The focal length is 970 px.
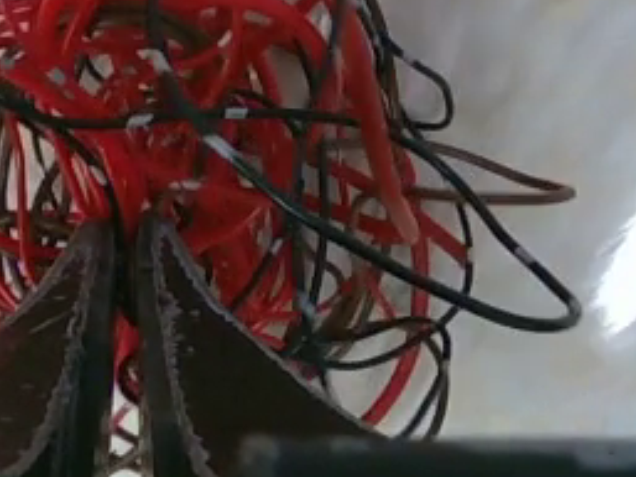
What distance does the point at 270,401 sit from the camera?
0.084 m

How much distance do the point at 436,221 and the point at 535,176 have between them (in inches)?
0.79

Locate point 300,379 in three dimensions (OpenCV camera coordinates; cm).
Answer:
(-0.2, 1.2, 9.0)

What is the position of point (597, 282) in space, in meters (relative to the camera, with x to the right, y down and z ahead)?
(0.052, 0.008, 0.198)

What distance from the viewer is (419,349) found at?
0.206 metres

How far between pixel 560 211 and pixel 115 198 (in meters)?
0.090

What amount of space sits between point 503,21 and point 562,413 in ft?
0.260

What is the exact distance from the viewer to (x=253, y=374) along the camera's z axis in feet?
0.297

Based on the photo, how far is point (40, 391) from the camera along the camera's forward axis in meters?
0.085

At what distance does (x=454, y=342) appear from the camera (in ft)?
0.677

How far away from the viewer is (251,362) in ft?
0.306

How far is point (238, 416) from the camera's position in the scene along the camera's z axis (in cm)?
8.2

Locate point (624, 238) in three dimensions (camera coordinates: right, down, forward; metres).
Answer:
(0.056, -0.001, 0.194)

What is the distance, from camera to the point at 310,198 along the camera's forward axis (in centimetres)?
17.3

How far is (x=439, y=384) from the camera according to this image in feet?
0.677

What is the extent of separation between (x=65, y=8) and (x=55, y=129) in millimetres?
19
